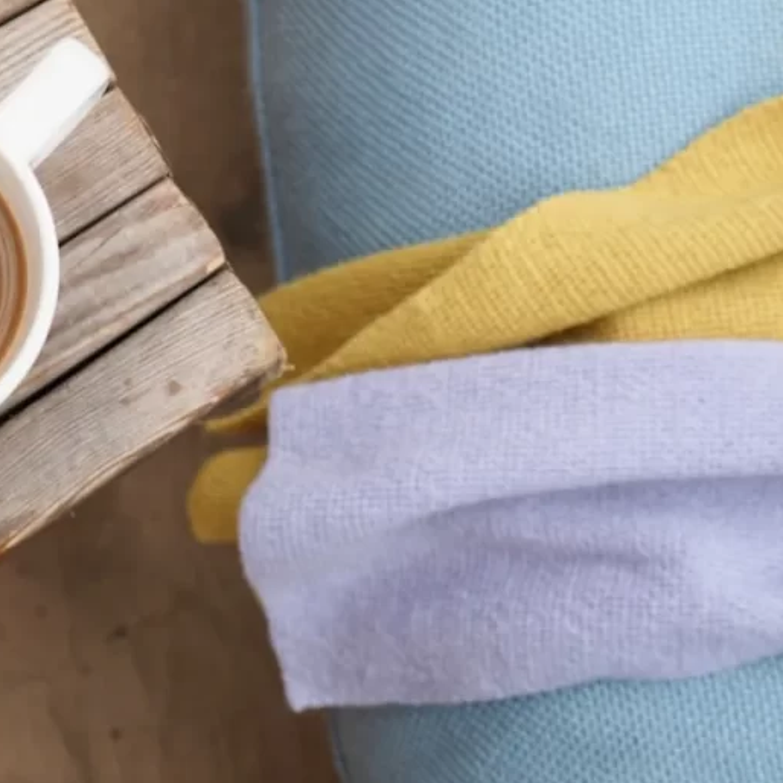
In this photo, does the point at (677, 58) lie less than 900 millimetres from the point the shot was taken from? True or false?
True

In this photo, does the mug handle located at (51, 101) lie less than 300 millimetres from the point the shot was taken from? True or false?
False

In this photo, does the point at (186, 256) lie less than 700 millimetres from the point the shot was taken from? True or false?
True

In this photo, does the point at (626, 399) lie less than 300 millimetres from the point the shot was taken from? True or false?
False

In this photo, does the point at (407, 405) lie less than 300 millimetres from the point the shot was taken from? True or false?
False

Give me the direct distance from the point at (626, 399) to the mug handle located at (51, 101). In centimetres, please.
19.0 centimetres

